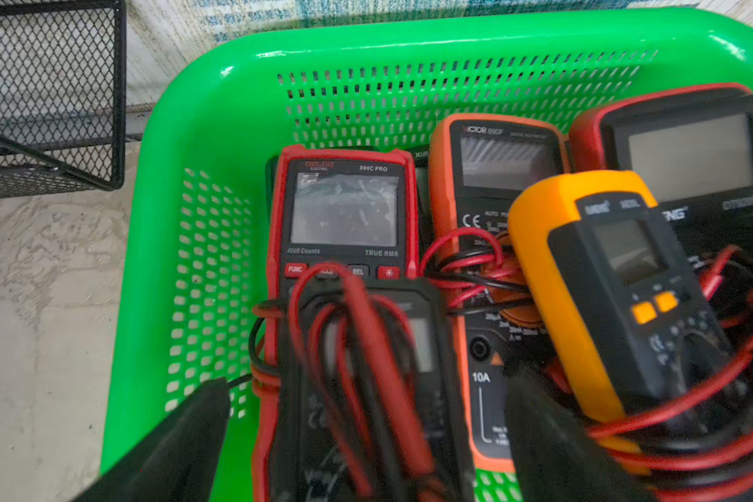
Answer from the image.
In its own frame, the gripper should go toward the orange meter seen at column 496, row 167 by 7 cm right and 3 cm up.
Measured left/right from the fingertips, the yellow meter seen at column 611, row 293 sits 8 cm right.
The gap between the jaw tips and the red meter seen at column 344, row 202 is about 9 cm.
